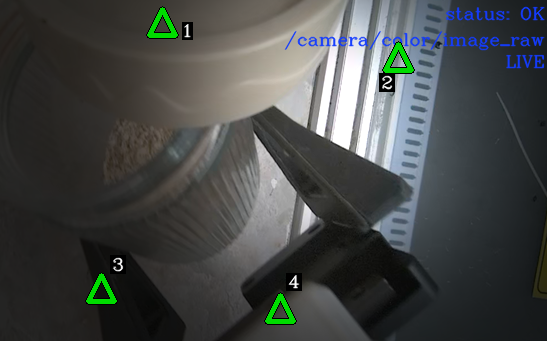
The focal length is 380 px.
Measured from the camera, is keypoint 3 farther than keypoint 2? No
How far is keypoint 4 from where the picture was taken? 6.8 centimetres
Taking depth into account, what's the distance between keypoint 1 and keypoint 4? 5.7 centimetres
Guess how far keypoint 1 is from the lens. 7.5 centimetres
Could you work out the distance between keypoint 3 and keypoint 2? 37.5 centimetres
